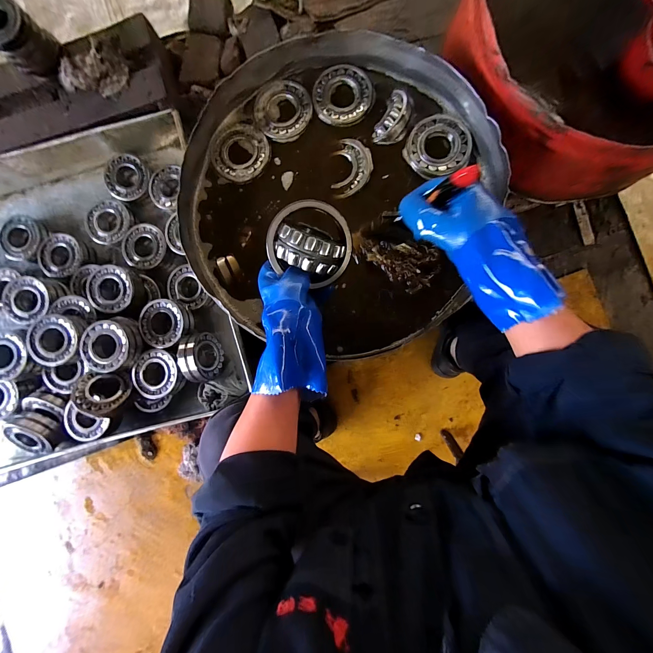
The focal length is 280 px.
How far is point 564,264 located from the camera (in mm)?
732

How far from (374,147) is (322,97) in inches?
5.28

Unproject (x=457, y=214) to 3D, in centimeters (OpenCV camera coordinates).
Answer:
(14.9, -12.6, 31.4)

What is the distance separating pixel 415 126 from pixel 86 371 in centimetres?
82.8

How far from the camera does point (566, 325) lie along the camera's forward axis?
0.287 meters

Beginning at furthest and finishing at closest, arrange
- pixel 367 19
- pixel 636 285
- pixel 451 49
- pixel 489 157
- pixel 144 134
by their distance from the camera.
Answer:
pixel 367 19 > pixel 636 285 > pixel 144 134 > pixel 451 49 > pixel 489 157

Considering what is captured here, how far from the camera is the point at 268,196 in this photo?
0.515 m

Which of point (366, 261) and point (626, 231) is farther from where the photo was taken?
point (626, 231)

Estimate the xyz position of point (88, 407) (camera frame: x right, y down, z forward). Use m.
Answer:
(-0.478, 0.163, 0.557)

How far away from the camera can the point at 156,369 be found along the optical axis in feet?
2.037

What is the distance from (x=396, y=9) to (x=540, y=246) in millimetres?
767

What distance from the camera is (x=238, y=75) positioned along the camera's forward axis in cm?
48.2

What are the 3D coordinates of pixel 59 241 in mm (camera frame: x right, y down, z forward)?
(-607, -193, 630)

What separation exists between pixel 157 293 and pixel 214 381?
250 mm

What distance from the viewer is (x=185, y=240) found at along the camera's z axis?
0.481 meters

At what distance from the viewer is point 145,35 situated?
2.265ft

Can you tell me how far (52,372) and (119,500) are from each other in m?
0.415

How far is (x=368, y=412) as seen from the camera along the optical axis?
779mm

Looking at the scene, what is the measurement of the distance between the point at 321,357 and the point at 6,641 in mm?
1287

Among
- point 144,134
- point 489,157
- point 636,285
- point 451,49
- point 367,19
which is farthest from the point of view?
point 367,19

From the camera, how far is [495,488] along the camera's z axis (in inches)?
9.72

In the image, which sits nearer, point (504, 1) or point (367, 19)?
point (504, 1)

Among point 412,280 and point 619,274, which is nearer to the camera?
point 412,280
